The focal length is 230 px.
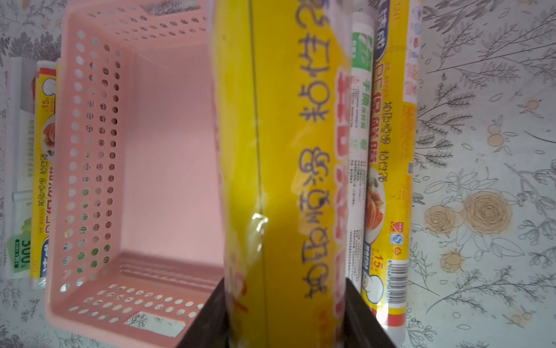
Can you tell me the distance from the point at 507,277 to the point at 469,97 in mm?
166

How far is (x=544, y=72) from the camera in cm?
20.8

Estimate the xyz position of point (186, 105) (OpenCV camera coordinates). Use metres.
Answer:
(-0.128, -0.089, 0.312)

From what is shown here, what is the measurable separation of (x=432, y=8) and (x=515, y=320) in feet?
0.987

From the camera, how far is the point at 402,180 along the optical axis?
20.5 cm

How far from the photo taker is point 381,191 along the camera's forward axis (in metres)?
0.212

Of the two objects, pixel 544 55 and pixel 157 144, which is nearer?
pixel 544 55

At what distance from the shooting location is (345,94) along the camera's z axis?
0.072 meters

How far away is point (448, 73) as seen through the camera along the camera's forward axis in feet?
0.752

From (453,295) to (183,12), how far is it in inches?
15.80

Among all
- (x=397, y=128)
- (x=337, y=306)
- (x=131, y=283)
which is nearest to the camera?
(x=337, y=306)

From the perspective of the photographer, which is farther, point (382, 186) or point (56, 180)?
point (56, 180)

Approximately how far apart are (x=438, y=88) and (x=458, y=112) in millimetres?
30

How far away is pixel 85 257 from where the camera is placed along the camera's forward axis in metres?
0.292

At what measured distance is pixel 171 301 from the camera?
28.3 centimetres

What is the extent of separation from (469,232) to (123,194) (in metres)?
0.433

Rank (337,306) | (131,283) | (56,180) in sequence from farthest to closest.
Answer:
(131,283), (56,180), (337,306)

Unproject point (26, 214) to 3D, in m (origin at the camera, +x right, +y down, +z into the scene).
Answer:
(-0.373, 0.056, 0.341)

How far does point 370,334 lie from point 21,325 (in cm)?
59.7

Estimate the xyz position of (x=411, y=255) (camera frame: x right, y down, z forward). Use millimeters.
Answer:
(141, 80, 239)

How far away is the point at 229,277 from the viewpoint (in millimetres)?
84

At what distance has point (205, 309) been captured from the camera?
0.078 meters

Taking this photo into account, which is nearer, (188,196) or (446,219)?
(446,219)
